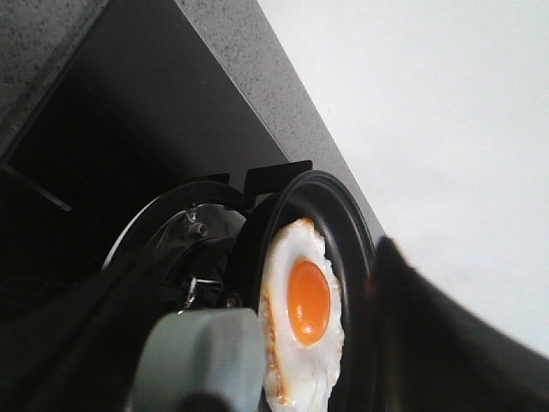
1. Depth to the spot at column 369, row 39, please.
I'd say 0.38 metres.
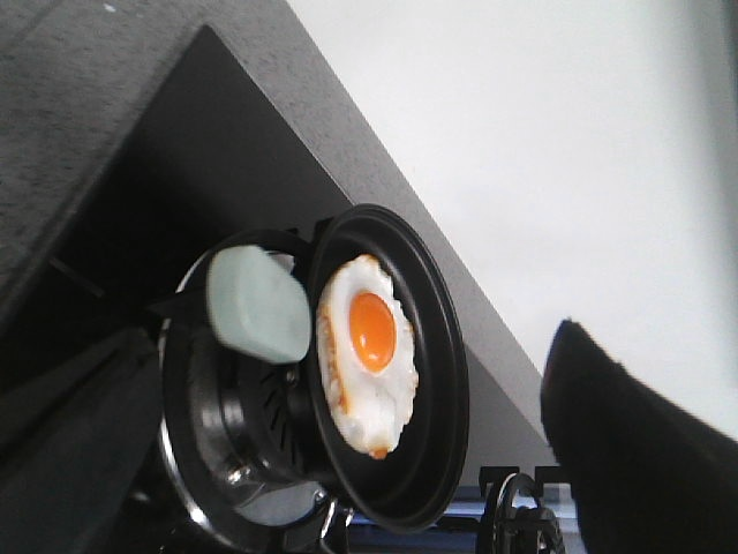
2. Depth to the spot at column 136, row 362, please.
I'd say 0.09 metres.
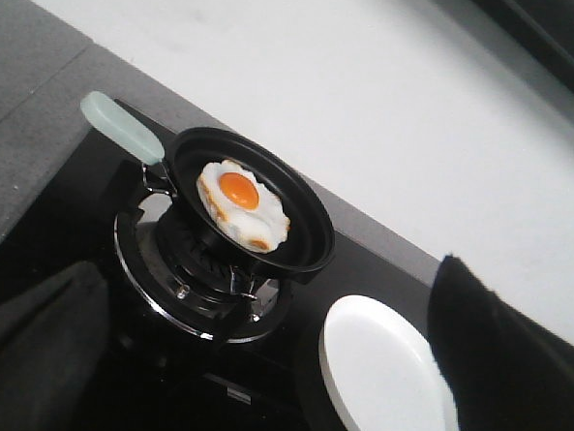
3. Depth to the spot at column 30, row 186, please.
I'd say 0.38 metres.
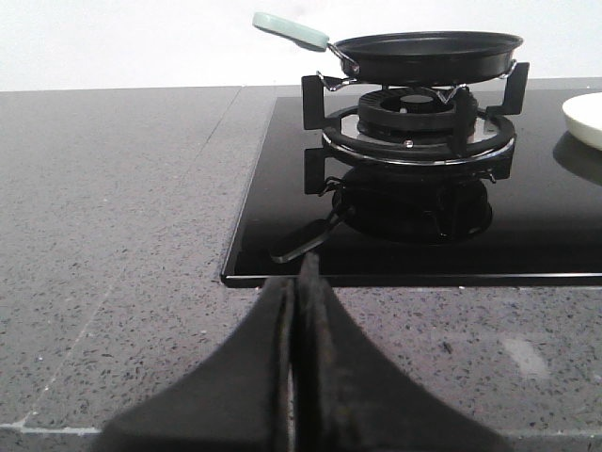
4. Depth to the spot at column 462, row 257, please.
I'd say 0.26 metres.
